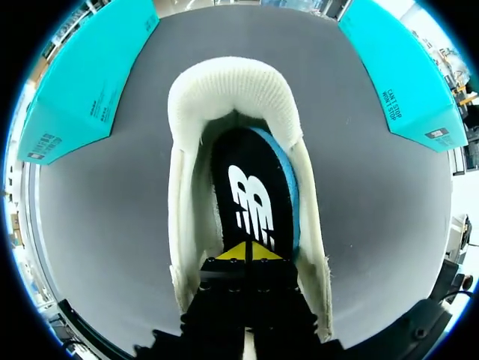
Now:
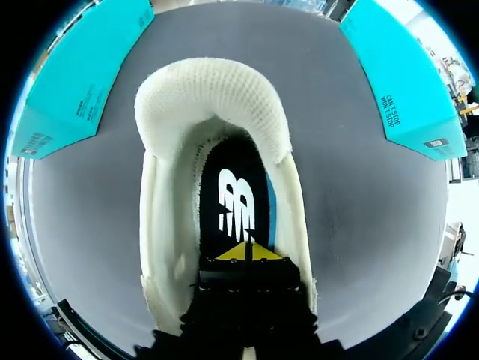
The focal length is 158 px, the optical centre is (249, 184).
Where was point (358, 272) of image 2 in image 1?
[368, 263]
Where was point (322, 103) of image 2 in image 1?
[327, 101]
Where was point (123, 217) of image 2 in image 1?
[138, 216]
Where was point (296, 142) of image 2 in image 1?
[305, 138]
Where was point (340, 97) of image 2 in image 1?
[343, 95]
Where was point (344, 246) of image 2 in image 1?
[354, 236]
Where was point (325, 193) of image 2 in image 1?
[335, 186]
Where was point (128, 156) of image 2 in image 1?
[142, 156]
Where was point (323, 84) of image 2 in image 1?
[327, 82]
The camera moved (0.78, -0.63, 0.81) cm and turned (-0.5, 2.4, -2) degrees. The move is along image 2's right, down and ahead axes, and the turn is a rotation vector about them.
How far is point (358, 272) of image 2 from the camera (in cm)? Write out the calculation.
Same point in image 1: (368, 263)
Lens distortion: too large to triangulate
Depth: about 15.6 cm
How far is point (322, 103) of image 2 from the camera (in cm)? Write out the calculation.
Same point in image 1: (327, 101)
Lens distortion: too large to triangulate
Depth: about 15.6 cm
